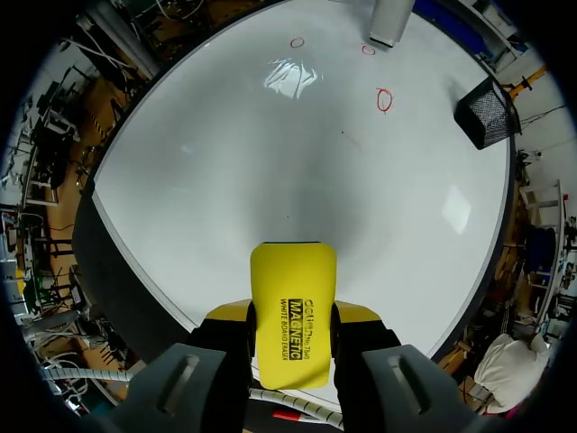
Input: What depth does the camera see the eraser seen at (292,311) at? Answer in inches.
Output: 3.6 inches
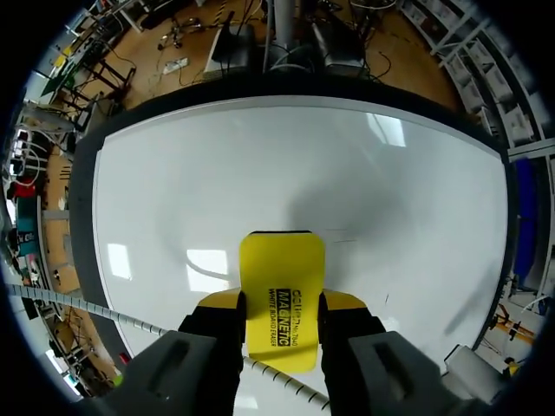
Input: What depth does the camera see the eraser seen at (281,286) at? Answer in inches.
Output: 3.6 inches
